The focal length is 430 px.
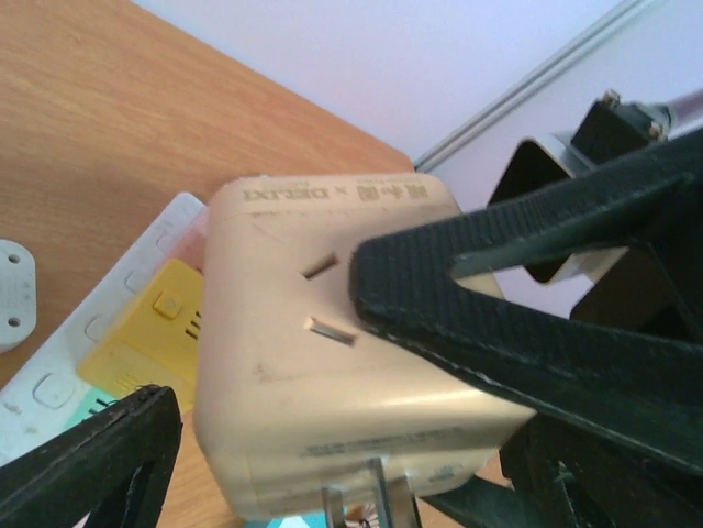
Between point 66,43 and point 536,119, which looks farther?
point 536,119

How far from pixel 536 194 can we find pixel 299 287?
0.155 ft

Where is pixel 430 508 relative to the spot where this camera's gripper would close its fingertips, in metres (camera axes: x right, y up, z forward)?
(0.080, -0.208, 0.322)

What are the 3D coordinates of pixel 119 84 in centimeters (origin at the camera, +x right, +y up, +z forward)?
(-21.5, 16.6, 40.0)

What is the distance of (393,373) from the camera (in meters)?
0.07

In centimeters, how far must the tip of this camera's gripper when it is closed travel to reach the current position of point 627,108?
12.9

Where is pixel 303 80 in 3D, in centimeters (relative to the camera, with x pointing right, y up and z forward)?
(-6.7, 27.0, 64.4)

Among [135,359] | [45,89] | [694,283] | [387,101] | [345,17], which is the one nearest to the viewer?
[694,283]

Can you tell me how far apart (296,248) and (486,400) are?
0.04m

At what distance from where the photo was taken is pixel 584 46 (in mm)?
718

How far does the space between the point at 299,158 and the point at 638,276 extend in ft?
1.64

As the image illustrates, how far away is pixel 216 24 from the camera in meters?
0.53

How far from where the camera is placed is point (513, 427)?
2.94 inches

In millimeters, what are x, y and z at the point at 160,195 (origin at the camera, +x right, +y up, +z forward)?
(-162, 57, 372)

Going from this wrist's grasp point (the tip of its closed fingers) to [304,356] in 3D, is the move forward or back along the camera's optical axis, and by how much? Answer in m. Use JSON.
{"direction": "back", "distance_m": 0.028}

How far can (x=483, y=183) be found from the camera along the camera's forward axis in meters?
0.83

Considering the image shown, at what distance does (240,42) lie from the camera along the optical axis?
561 mm

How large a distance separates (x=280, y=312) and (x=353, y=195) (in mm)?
33

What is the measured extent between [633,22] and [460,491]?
853 mm

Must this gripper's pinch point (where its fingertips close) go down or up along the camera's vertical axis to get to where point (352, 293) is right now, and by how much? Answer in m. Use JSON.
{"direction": "up", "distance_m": 0.028}

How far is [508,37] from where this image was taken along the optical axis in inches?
26.94

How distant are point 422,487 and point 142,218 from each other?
0.32m

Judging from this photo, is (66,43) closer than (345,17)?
Yes

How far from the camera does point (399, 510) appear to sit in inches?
3.26

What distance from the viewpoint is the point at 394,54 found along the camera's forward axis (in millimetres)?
649

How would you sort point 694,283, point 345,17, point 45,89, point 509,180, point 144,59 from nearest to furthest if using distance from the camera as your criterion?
1. point 694,283
2. point 509,180
3. point 45,89
4. point 144,59
5. point 345,17
